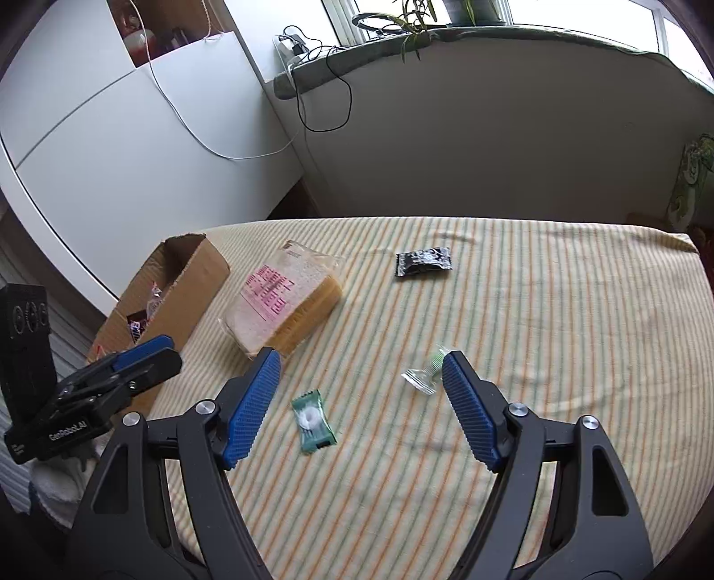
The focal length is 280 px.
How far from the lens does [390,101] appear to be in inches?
20.84

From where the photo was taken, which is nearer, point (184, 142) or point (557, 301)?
point (557, 301)

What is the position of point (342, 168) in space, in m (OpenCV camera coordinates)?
(-0.046, -0.317, 0.729)

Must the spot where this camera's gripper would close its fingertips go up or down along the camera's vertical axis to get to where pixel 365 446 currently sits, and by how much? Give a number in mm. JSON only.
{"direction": "down", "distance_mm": 76}

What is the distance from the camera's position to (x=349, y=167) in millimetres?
718

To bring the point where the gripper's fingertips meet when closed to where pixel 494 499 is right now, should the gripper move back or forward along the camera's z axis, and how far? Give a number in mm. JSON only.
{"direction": "back", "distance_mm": 88}

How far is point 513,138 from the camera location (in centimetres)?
48.1

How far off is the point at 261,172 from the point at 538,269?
678 millimetres

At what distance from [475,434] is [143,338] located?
316 millimetres

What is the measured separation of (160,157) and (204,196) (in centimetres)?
14.4

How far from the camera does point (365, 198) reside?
0.79 metres

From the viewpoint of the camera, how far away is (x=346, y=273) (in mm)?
278

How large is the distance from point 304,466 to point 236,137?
687 millimetres

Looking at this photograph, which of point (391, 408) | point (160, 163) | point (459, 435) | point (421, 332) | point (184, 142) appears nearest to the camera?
point (459, 435)

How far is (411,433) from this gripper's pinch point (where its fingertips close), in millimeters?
80

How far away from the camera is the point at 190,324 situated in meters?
0.30

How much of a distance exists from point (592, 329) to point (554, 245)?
0.304 feet

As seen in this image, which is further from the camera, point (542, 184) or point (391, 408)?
point (542, 184)

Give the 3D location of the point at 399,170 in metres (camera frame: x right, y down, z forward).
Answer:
(0.107, -0.290, 0.670)

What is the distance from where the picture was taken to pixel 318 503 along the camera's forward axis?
143 millimetres

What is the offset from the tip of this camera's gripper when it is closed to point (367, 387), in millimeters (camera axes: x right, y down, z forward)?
(6, 42, 65)

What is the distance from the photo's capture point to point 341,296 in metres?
0.26

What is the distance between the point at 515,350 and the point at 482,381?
11.0 cm

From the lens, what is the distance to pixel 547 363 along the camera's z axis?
0.510 ft

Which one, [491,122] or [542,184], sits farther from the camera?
[542,184]

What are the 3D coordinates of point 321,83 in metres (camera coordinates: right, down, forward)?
(-0.092, -0.488, 0.546)

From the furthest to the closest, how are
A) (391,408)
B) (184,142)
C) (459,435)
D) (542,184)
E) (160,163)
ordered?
(542,184) > (184,142) > (160,163) > (391,408) > (459,435)
